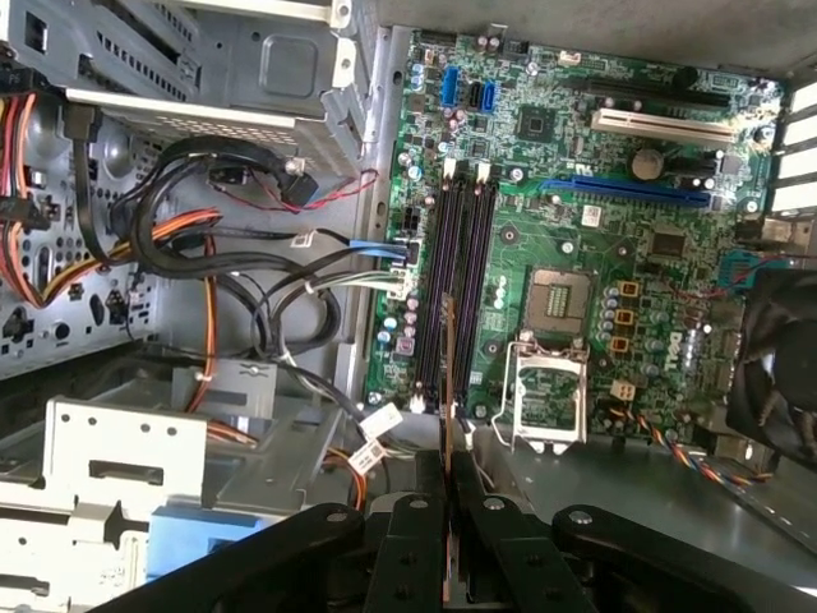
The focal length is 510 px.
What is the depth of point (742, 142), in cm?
32.5
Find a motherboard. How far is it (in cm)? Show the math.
Position in the image: (575, 190)
Edge pixels: (544, 441), (598, 55)
Span in the image = √((598 − 544)² + (441 − 55)²) = 390 px
Real span ≈ 24.6 cm
Distance from the camera = focal length × real span ÷ span in the image = 510 × 24.6 ÷ 390 = 32.2 cm
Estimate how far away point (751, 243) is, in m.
0.321
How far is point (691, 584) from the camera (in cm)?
8.5
